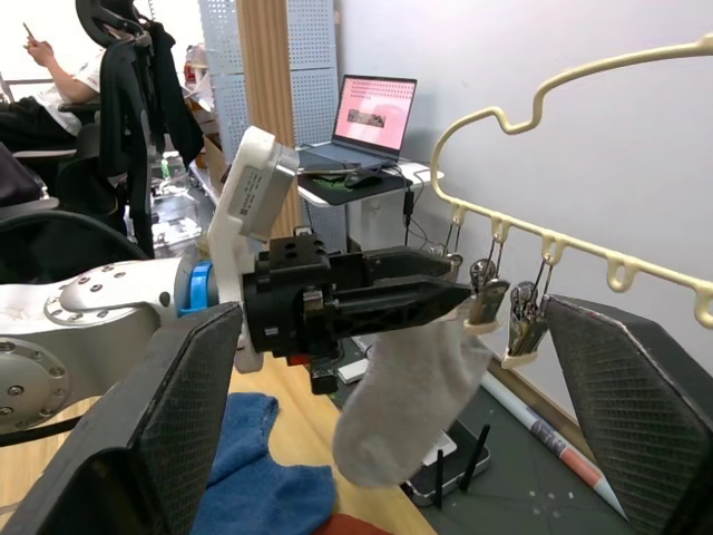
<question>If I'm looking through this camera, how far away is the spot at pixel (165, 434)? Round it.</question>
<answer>0.06 meters</answer>
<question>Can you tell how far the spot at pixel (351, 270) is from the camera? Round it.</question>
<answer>0.24 meters</answer>
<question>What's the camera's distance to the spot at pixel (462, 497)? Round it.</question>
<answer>1.01 meters</answer>
